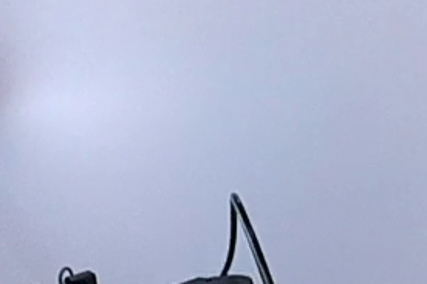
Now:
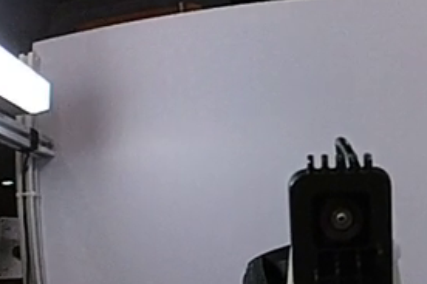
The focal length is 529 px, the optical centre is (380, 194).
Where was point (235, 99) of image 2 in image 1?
[126, 47]
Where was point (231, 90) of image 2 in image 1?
[121, 37]
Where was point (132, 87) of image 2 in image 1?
[22, 44]
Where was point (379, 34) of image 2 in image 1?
out of view
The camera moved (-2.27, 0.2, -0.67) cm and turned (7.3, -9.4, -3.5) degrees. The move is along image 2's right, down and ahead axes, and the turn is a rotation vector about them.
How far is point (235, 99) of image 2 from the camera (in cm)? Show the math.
Same point in image 1: (126, 47)
Lens distortion: too large to triangulate
Estimated depth ≈ 80.4 cm
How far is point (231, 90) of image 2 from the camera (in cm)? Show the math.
Same point in image 1: (121, 37)
Lens distortion: too large to triangulate
Estimated depth ≈ 80.5 cm
